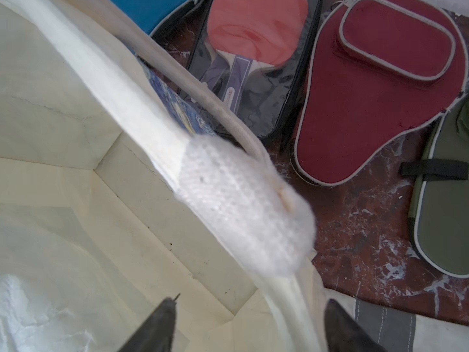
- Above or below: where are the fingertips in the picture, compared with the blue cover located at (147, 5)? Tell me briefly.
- The fingertips appear below the blue cover located at (147, 5) in the picture.
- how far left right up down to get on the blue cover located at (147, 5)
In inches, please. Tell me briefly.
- Roughly 6.4in left and 6.7in up.
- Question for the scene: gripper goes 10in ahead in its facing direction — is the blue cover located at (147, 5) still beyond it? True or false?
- true
